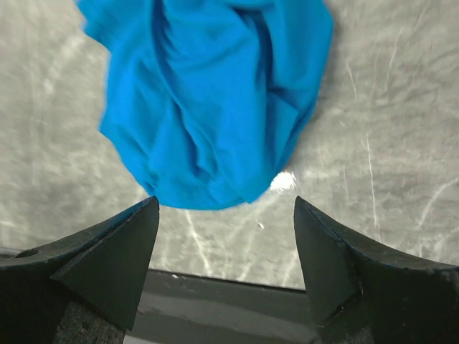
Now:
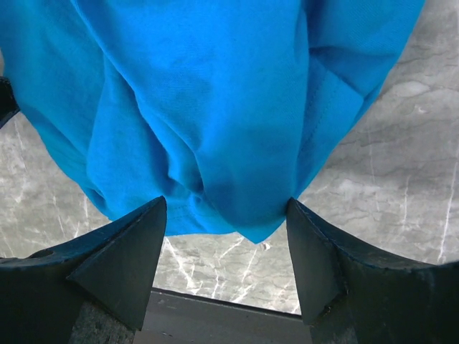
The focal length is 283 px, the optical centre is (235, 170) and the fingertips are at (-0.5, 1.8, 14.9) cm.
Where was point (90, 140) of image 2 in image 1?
[153, 145]
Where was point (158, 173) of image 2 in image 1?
[191, 163]
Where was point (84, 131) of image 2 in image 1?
[149, 140]
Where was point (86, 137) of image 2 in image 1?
[150, 143]
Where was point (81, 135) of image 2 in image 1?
[147, 143]
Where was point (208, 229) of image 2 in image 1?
[221, 204]
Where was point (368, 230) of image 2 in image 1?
[326, 206]
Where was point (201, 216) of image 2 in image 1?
[217, 195]
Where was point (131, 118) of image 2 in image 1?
[178, 129]
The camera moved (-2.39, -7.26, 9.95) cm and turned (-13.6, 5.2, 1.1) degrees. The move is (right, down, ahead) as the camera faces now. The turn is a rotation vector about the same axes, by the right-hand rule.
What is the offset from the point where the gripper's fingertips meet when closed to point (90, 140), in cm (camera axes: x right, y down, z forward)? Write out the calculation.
Match in image 1: (153, 145)
Lens distortion: small
With the camera's turn undone = (153, 145) rotated by (13.6, -5.2, -1.1) degrees = (118, 74)
Parallax in y = 74 − 140 = -66 px
Pixels from centre = 74 − 170 = -96 px
Depth = (focal length × move down − pixels from centre × move ahead) ÷ parallax = (283 × (-7.26) − (-96) × 9.95) ÷ (-66) = (-2054.58 − (-955.2)) ÷ (-66) = -1099.38 ÷ (-66) = 16.7 cm
Right of the camera = (x − centre x) × depth ÷ focal length = (90 − 235) × 16.7 ÷ 283 = -8.6 cm
Down from the camera = (y − centre y) × depth ÷ focal length = (140 − 170) × 16.7 ÷ 283 = -1.8 cm
Offset = (right, down, depth) − fingertips = (-8.6, -1.8, 16.7) − (-0.5, 1.8, 14.9) = (-8.1, -3.6, 1.8) cm
If I closed now, would that point be between the fingertips? no
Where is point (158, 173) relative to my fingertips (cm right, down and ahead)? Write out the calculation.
Match in image 1: (191, 163)
Lens distortion: small
With the camera's turn undone = (191, 163) rotated by (13.6, -5.2, -1.1) degrees = (161, 94)
Parallax in y = 94 − 173 = -79 px
Pixels from centre = 94 − 170 = -76 px
Depth = (focal length × move down − pixels from centre × move ahead) ÷ parallax = (283 × (-7.26) − (-76) × 9.95) ÷ (-79) = (-2054.58 − (-756.2)) ÷ (-79) = -1298.38 ÷ (-79) = 16.4 cm
Right of the camera = (x − centre x) × depth ÷ focal length = (158 − 235) × 16.4 ÷ 283 = -4.5 cm
Down from the camera = (y − centre y) × depth ÷ focal length = (173 − 170) × 16.4 ÷ 283 = 0.2 cm
Offset = (right, down, depth) − fingertips = (-4.5, 0.2, 16.4) − (-0.5, 1.8, 14.9) = (-4.0, -1.6, 1.5) cm
If I closed now, would that point be between the fingertips? no
